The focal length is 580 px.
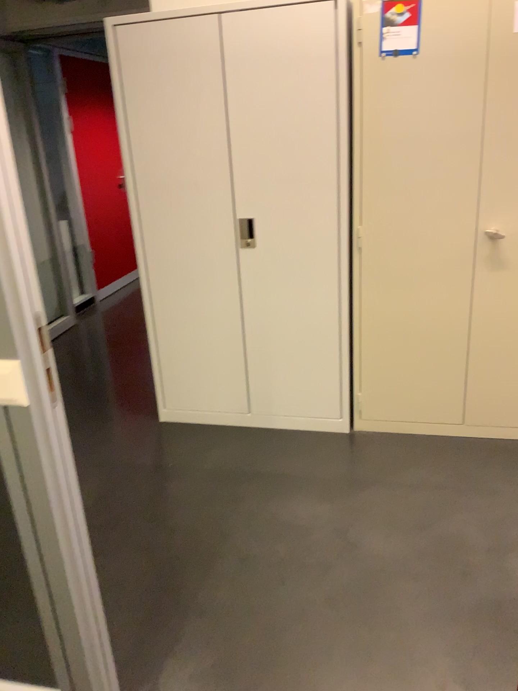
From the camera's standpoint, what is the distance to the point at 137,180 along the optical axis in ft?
8.61

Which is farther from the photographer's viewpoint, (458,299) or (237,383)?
(237,383)

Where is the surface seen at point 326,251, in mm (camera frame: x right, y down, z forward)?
(303, -383, 2545)

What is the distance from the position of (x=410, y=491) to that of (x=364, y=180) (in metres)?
1.29

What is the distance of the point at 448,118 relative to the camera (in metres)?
2.27

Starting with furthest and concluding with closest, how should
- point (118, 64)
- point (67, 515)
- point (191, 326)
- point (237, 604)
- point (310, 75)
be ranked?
point (191, 326) → point (118, 64) → point (310, 75) → point (237, 604) → point (67, 515)

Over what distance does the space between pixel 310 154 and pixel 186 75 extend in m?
0.62

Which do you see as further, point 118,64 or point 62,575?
point 118,64

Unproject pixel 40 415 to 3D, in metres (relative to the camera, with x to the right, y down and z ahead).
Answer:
(-0.42, 0.15, 1.10)

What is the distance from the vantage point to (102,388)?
11.4ft

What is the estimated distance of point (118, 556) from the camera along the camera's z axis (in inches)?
81.2

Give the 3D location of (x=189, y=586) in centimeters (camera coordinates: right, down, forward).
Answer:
(-23, 83, 192)

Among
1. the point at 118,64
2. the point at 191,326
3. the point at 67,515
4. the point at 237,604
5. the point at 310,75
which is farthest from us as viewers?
the point at 191,326

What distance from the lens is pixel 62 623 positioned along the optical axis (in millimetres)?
1408

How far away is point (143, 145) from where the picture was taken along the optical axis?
2.56 metres

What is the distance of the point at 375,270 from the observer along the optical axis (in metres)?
2.54

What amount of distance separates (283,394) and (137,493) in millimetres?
840

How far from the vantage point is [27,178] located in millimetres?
4266

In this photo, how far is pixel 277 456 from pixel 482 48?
1865 mm

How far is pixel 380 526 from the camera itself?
7.05ft

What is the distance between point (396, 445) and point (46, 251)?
3.04 meters

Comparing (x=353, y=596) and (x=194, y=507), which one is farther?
(x=194, y=507)

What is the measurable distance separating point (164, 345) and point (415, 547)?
148cm
